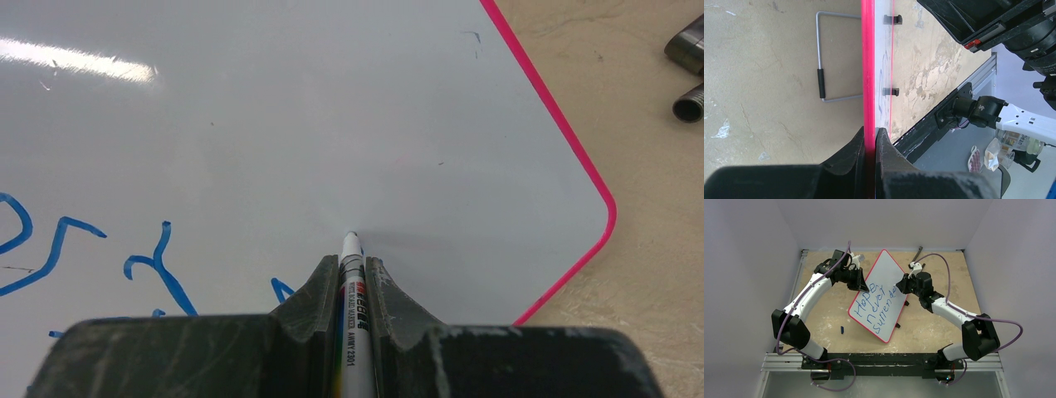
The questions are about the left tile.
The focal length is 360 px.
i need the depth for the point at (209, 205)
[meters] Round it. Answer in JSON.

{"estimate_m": 0.16}

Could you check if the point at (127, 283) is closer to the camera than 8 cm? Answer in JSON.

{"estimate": false}

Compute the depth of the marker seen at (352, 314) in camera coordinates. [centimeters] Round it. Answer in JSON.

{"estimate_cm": 10}

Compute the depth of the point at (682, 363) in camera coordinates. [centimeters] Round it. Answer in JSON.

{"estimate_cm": 22}

